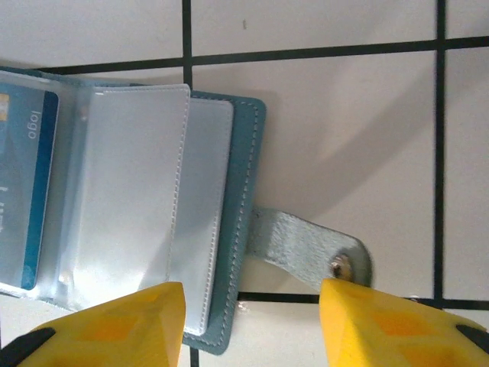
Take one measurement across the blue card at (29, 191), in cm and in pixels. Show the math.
Physical span ≈ 8.6 cm
Edge pixels: (29, 88), (29, 288)
Span in pixels = 288 - 88 = 200 px
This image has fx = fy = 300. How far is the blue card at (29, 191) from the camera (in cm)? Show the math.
Distance = focal length * physical span / span in pixels = 300 * 8.6 / 200 = 12.9 cm
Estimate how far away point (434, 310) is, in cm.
6.9
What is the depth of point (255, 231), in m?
0.125
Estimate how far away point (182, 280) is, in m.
0.130
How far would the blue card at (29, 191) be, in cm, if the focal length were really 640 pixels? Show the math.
Distance = focal length * physical span / span in pixels = 640 * 8.6 / 200 = 27.5 cm
